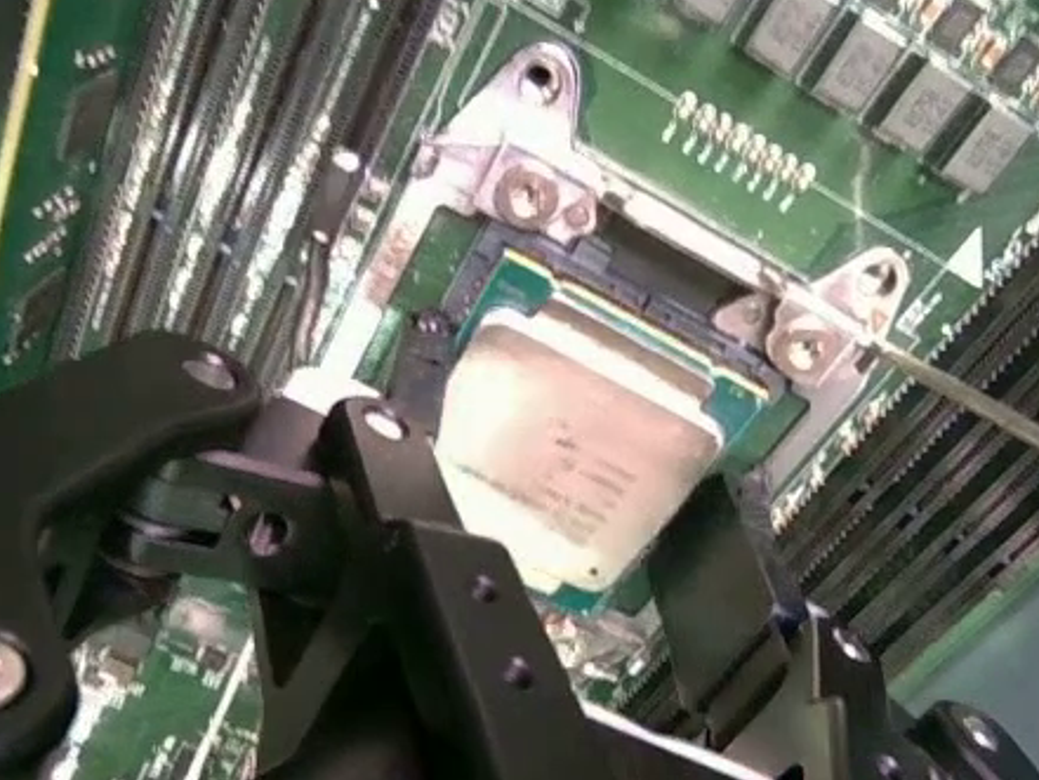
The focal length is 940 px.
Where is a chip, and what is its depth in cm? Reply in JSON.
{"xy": [93, 104], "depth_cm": 11.3}
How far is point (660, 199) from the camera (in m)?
0.129
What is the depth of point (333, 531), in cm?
10.6
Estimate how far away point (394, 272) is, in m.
0.137
